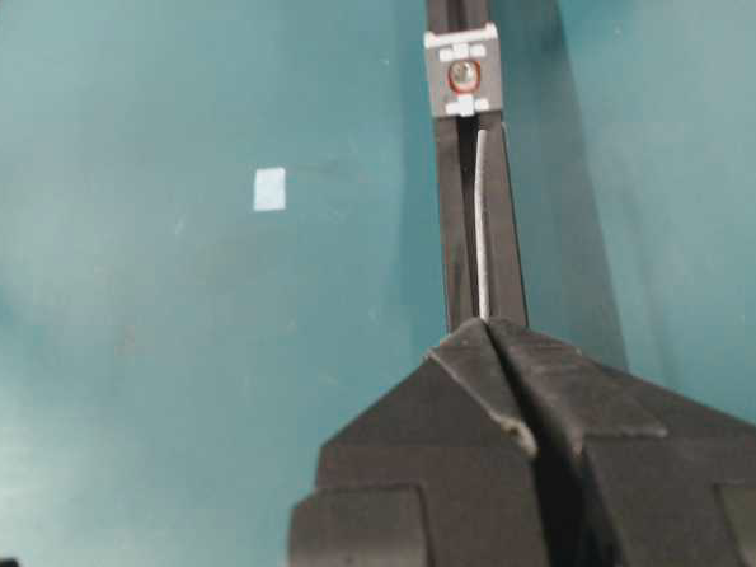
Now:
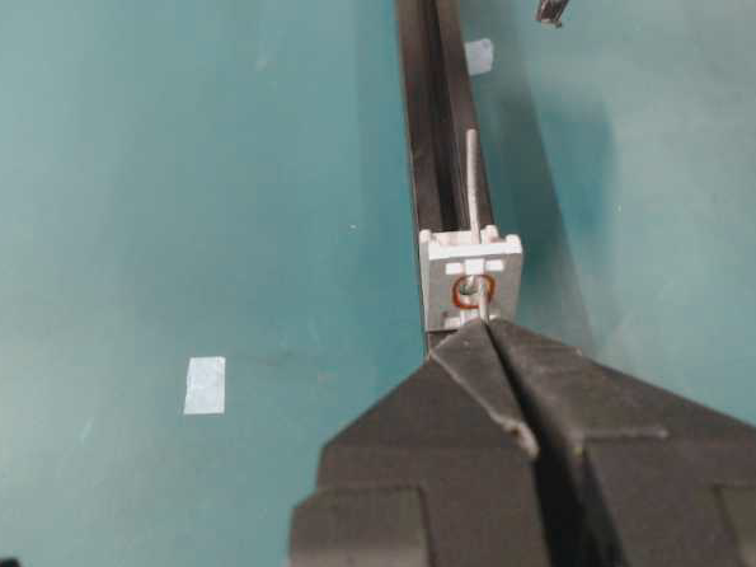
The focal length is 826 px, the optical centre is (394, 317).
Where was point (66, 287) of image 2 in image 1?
[158, 124]
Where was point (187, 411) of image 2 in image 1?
[255, 208]
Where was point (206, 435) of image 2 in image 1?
[271, 225]
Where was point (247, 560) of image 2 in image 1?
[304, 310]
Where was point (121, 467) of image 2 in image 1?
[207, 250]
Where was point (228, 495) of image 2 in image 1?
[289, 266]
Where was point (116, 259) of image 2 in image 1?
[196, 100]
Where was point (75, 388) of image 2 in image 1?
[169, 197]
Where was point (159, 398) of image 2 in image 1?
[234, 201]
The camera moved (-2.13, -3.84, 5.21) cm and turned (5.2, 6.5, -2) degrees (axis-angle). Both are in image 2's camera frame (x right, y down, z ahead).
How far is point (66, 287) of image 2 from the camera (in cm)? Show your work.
Match in image 1: (158, 124)
Lens distortion: small
Without the rotation = (158, 124) rotated by (-5.2, -6.5, 2) degrees = (64, 186)
Disparity in y = 186 - 287 = -101 px
Pixels from centre = 186 - 317 = -131 px
Depth = (focal length * move down - pixels from centre * move ahead) / disparity = (826 * (-3.84) - (-131) * 5.21) / (-101) = (-3171.84 - (-682.51)) / (-101) = -2489.33 / (-101) = 24.6 cm
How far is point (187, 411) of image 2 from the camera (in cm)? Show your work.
Match in image 1: (255, 208)
Lens distortion: small
Without the rotation = (255, 208) rotated by (-5.2, -6.5, 2) degrees = (161, 275)
Disparity in y = 275 - 411 = -136 px
Pixels from centre = 275 - 317 = -42 px
Depth = (focal length * move down - pixels from centre * move ahead) / disparity = (826 * (-3.84) - (-42) * 5.21) / (-136) = (-3171.84 - (-218.82)) / (-136) = -2953.02 / (-136) = 21.7 cm
